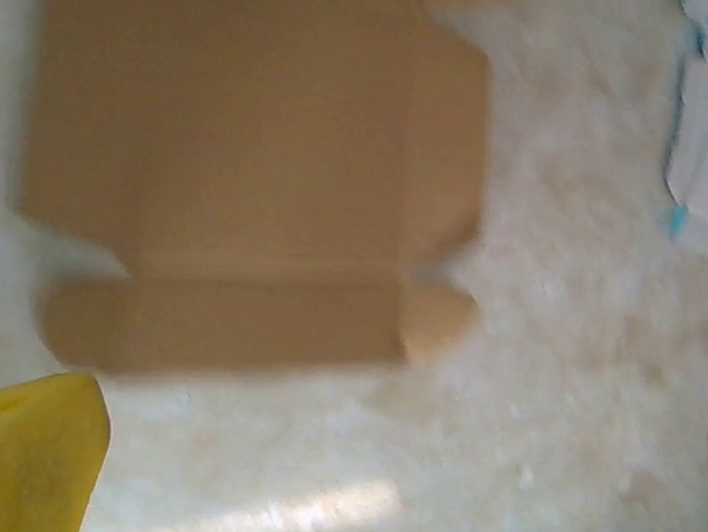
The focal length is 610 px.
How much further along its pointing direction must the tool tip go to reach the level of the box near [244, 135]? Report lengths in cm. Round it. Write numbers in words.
twenty-one centimetres

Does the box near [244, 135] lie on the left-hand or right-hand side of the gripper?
left

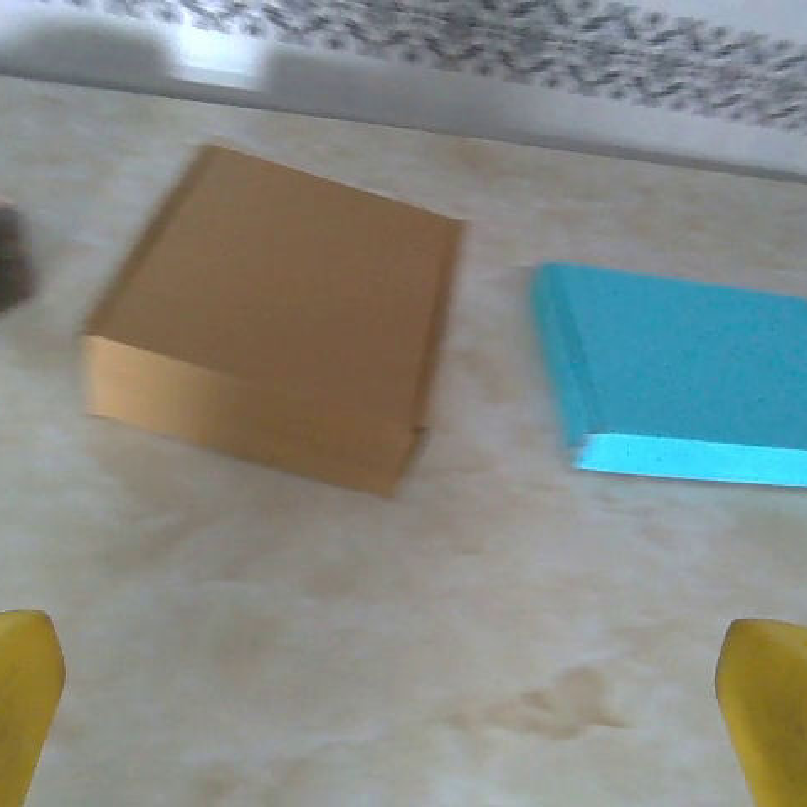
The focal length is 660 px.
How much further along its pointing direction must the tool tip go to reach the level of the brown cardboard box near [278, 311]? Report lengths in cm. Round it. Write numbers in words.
twenty-two centimetres

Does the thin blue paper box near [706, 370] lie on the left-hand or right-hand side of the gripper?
right

